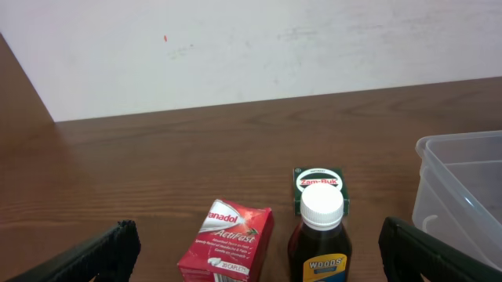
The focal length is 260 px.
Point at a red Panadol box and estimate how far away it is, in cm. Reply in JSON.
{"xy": [223, 258], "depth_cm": 23.5}
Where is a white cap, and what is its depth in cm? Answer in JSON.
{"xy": [321, 204], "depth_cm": 17.7}
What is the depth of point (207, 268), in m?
0.231
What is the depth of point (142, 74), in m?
0.587
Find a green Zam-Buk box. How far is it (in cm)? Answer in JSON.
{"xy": [307, 176], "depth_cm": 32.8}
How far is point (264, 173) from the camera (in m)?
0.388
